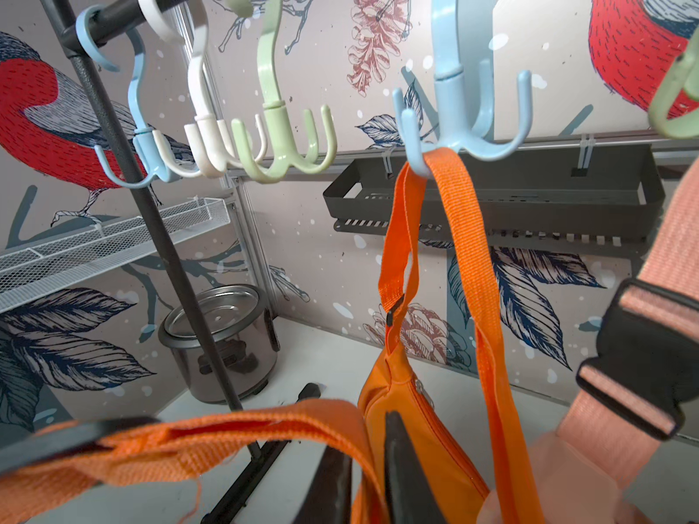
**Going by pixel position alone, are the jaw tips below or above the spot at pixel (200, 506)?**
above

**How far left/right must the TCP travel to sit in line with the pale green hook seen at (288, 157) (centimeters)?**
left: 5.7 centimeters

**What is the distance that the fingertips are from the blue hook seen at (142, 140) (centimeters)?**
~30.3 centimeters

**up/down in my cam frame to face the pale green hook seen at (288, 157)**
up

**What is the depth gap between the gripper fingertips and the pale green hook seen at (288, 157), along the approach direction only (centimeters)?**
~14.8 centimeters

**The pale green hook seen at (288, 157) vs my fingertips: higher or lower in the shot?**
higher

